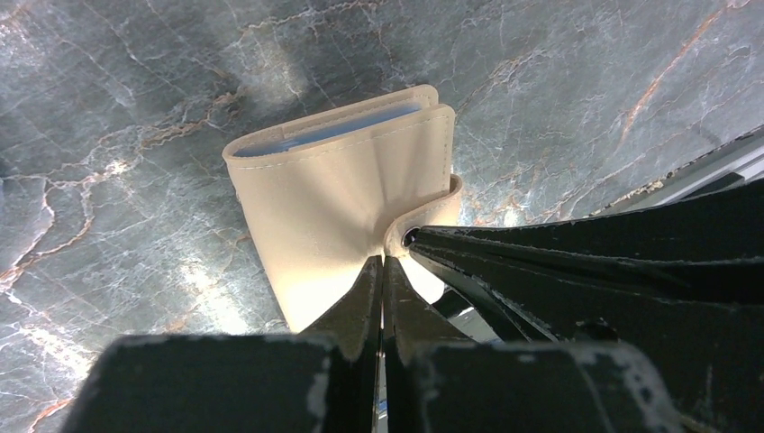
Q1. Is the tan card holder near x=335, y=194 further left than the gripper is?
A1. Yep

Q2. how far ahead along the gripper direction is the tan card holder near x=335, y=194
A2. 0.8 cm

